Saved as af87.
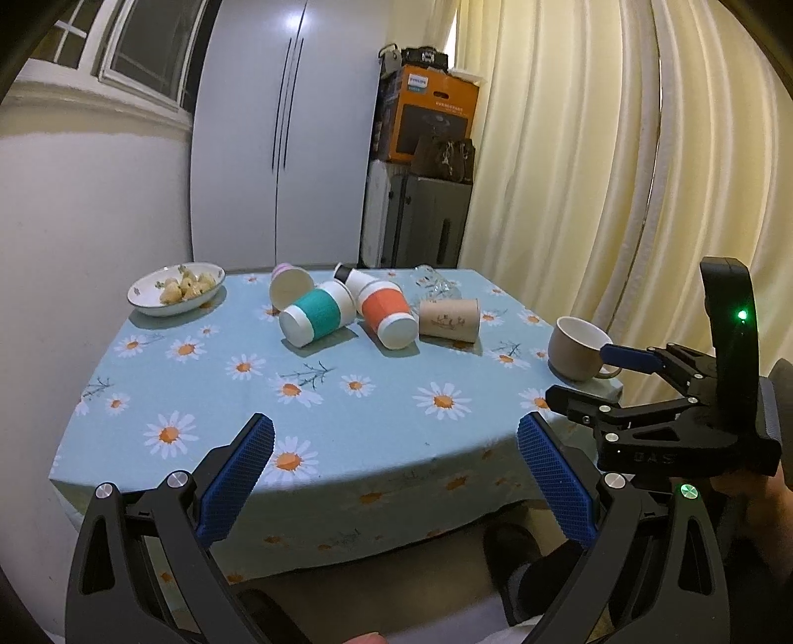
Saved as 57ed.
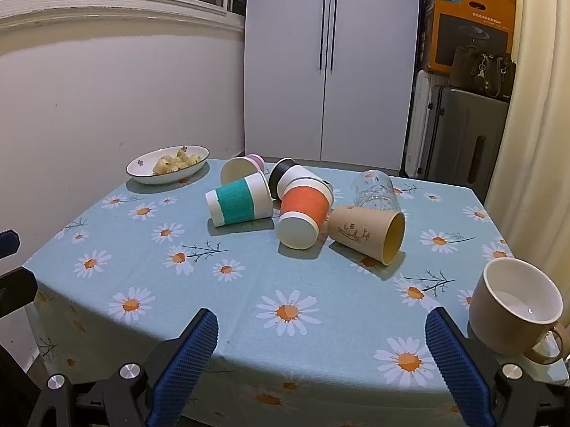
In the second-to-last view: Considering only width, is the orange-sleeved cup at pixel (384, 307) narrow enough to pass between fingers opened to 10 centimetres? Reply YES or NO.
YES
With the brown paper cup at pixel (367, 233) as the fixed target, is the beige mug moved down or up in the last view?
Up
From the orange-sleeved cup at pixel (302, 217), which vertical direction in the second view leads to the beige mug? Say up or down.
Down
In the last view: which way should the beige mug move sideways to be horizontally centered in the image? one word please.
Left
